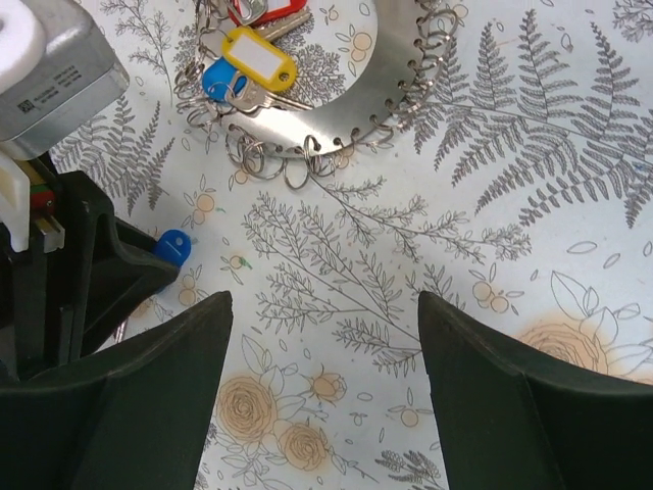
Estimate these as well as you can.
If this photo were printed as a transparency, would the blue tag seen at <173, 247> appear on the left or right when viewed face-down? Return JSON.
Answer:
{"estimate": "right"}
If a grasp were aimed at the exact centre of this view, on which side of the gripper would the blue tag seen at <173, 247> be, right or left? Return JSON.
Answer:
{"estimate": "left"}
Rotate this image 180 degrees: would the blue tag seen at <173, 247> then appear lower than the yellow tag seen at <248, 51>? Return JSON.
Answer:
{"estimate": "no"}
